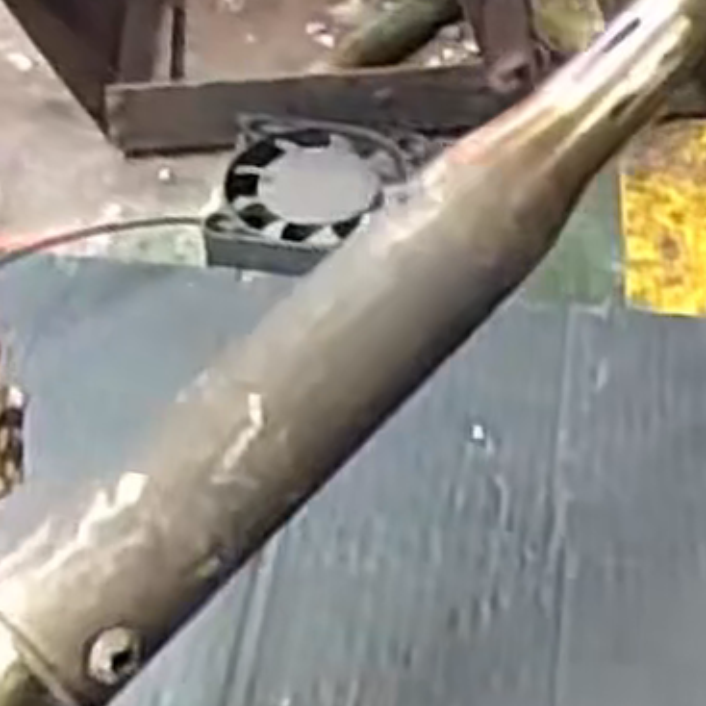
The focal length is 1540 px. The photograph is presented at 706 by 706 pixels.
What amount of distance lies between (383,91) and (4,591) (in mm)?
183

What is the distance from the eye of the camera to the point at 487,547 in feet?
0.862

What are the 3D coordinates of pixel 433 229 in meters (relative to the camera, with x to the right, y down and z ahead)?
(0.010, -0.015, 0.191)

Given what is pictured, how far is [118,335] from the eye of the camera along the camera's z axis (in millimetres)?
304

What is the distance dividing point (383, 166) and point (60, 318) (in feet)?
0.240

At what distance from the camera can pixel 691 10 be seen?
0.207m

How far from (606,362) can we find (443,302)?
0.344 feet

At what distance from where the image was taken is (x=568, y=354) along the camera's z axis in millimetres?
291

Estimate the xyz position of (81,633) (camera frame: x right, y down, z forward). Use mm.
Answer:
(-29, 31, 175)

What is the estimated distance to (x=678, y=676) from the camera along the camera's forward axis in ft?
0.800

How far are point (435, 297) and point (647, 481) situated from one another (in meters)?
0.095

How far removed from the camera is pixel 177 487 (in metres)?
0.180

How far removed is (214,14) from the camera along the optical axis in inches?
14.85

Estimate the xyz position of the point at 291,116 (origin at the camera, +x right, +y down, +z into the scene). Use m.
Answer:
(-0.013, -0.051, 0.335)

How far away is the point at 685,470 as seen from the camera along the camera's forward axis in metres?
0.271

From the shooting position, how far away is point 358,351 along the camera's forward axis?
188 mm
